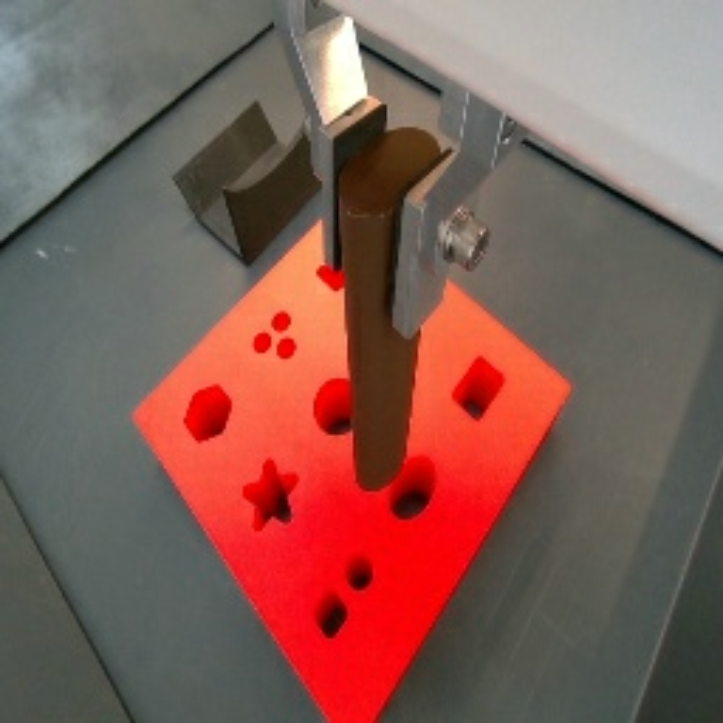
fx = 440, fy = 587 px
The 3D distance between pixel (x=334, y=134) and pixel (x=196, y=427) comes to 0.25 metres.
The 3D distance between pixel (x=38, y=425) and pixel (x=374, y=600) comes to 0.32 metres.
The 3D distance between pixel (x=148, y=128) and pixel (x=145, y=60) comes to 0.06 metres.
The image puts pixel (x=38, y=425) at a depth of 0.38 metres.
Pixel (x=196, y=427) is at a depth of 0.33 metres.
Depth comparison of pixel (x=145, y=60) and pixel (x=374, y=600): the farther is pixel (x=145, y=60).
